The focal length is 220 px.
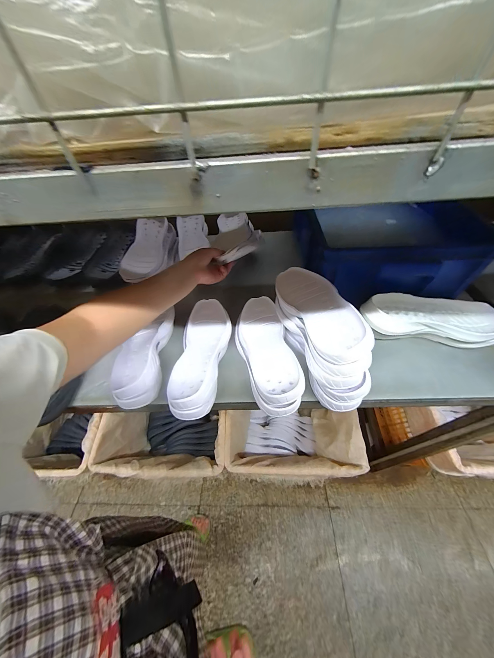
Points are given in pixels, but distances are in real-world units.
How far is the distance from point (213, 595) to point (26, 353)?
1244 millimetres

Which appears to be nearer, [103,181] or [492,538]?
[103,181]

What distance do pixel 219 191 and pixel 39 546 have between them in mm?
302

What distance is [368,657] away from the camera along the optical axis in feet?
2.56

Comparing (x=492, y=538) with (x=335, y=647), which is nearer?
(x=335, y=647)

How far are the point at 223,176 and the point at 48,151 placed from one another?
0.10 metres

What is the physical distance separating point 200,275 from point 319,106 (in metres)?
0.38

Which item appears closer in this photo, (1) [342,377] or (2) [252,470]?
(1) [342,377]

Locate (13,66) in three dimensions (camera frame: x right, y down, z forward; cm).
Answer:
(-10.9, -12.3, 10.3)

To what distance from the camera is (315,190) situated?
136mm

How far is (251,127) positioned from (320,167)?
44 mm

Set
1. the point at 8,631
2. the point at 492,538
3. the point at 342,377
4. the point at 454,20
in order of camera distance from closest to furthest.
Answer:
the point at 454,20 → the point at 8,631 → the point at 342,377 → the point at 492,538

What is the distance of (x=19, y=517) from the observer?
0.18m

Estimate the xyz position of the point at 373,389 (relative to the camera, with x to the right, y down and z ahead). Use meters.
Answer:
(0.239, 0.114, 0.418)

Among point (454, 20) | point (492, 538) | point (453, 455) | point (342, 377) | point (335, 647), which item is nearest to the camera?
point (454, 20)

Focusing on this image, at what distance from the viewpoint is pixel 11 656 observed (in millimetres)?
128

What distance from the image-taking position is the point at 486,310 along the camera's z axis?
477 millimetres

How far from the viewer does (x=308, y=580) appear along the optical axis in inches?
35.78

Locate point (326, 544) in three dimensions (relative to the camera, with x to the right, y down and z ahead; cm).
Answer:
(34.7, 94.7, 97.0)

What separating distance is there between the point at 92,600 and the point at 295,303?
46.2cm

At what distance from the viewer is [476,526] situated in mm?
1001

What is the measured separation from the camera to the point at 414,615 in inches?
33.35

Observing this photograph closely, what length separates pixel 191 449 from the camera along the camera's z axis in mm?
1029
